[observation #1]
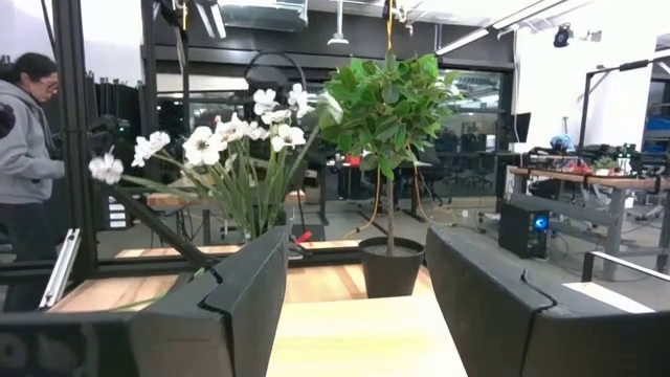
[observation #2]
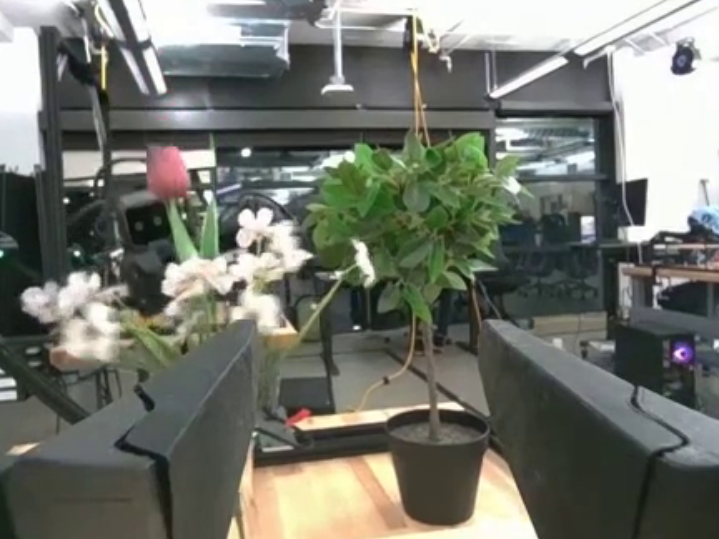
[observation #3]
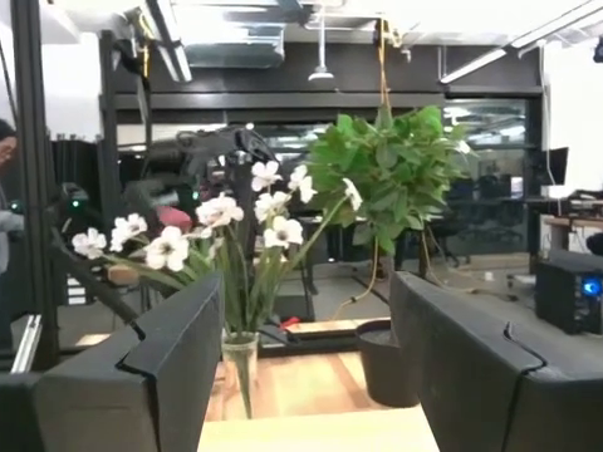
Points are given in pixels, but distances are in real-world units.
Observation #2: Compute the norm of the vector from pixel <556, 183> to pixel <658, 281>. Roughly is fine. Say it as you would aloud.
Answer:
one hundred ninety-four centimetres
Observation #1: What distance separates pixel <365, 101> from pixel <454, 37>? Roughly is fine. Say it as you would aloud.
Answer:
five hundred thirty-nine centimetres
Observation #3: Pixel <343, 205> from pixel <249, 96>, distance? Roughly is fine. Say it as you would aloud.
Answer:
four hundred fifty-one centimetres
